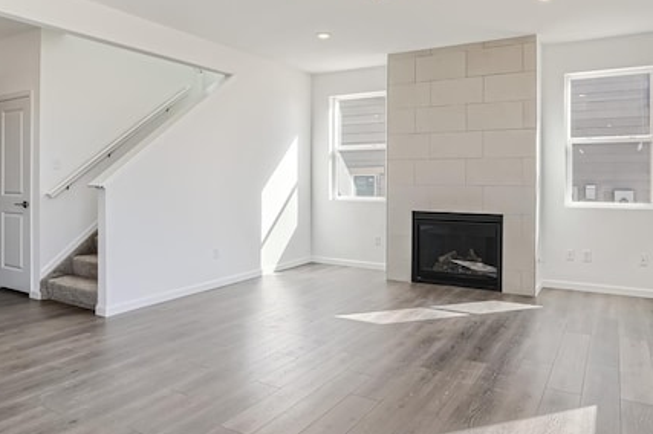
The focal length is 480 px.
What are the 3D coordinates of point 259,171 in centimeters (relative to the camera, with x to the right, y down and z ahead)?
(-85, -58, 601)

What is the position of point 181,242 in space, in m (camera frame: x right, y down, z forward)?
(-1.52, 0.25, 5.07)

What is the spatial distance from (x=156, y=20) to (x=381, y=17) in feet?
6.89

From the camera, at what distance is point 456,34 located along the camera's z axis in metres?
4.80

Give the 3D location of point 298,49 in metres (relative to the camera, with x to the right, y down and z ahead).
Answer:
(-0.32, -1.97, 5.46)

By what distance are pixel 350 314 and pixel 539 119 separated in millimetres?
2869

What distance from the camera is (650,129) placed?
4823mm

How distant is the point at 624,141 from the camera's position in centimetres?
494

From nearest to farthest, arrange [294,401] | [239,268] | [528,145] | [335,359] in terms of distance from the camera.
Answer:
[294,401] → [335,359] → [528,145] → [239,268]

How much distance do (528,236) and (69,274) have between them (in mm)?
4861

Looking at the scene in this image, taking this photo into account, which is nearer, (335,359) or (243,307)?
(335,359)

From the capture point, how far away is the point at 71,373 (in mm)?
3070

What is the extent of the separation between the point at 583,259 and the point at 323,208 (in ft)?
11.1

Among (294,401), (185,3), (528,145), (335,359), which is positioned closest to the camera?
(294,401)

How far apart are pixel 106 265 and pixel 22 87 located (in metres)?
2.29

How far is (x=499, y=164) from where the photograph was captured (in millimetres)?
5083

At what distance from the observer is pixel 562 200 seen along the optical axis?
17.2 ft

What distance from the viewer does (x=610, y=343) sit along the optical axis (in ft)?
11.7

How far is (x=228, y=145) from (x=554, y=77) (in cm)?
378

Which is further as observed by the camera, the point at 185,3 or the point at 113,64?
the point at 113,64

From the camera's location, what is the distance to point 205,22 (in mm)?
4407

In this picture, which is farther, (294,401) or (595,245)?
(595,245)

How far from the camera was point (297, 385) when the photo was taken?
2.88 meters
